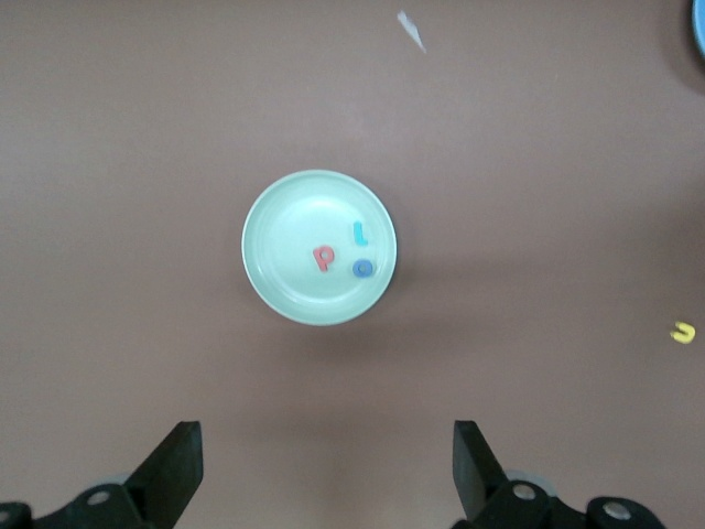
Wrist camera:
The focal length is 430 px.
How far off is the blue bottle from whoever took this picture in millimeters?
Not found
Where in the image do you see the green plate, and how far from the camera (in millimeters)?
(289,230), 559 mm
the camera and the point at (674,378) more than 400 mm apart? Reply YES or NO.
YES
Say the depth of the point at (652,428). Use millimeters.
Approximately 593 mm
